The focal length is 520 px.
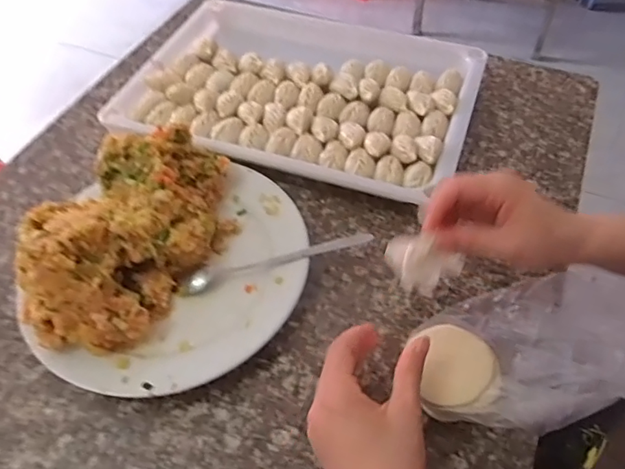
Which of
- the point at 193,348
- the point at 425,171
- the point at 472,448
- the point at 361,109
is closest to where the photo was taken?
the point at 472,448

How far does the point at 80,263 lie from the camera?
1.363ft

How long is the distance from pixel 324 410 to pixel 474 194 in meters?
0.181

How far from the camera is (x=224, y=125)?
1.832 ft

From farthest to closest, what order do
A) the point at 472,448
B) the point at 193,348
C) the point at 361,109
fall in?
the point at 361,109
the point at 193,348
the point at 472,448

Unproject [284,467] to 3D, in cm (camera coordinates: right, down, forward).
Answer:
(-2.1, 17.4, 39.0)

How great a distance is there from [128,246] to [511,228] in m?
0.304

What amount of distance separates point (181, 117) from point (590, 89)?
496 millimetres

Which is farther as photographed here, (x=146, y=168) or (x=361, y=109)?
(x=361, y=109)

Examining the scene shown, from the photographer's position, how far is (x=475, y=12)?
201.0 centimetres

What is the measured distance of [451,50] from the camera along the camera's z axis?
626 millimetres

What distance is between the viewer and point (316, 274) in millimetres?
490

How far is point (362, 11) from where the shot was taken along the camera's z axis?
6.890 ft

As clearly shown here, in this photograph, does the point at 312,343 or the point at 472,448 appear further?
the point at 312,343

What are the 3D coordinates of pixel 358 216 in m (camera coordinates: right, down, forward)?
(0.048, -0.019, 0.532)

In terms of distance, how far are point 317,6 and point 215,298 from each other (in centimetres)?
191.9

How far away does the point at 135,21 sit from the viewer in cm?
216.4

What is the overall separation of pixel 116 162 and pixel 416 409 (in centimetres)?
33.4

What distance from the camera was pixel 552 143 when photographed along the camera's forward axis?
0.579 meters

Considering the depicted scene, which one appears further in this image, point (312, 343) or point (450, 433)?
point (312, 343)

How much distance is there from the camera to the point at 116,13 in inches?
87.05

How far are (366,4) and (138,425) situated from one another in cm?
209.2

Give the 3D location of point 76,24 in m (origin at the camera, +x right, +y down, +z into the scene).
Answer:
(-0.971, -0.867, 2.216)
